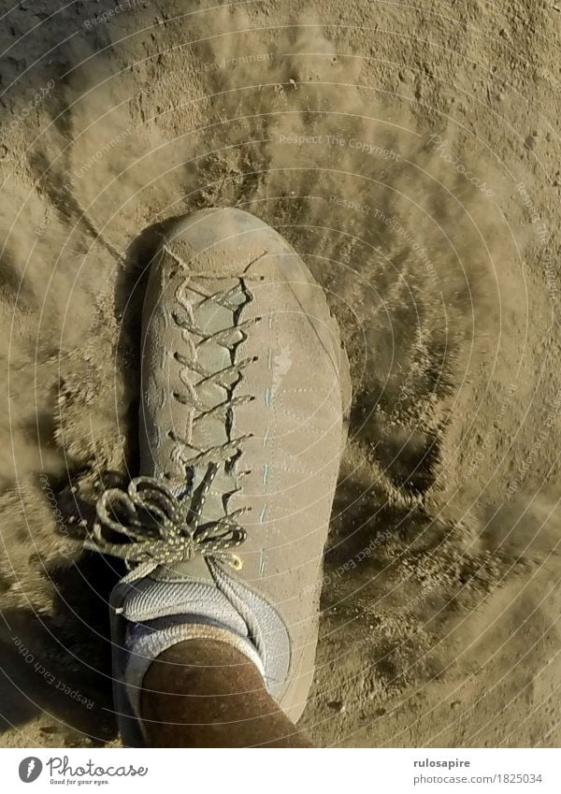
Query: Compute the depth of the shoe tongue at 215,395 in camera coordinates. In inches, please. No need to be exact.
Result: 19 inches or so.
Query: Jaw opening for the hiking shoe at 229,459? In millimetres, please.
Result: roughly 99 millimetres
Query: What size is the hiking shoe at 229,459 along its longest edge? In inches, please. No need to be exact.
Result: Around 11 inches, longest side.
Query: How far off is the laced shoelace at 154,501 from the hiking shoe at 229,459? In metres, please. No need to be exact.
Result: Straight line: 0.04 metres.
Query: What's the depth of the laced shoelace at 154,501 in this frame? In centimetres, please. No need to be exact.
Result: 49 centimetres.
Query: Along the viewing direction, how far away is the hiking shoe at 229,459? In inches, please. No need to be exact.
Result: Close to 19 inches.
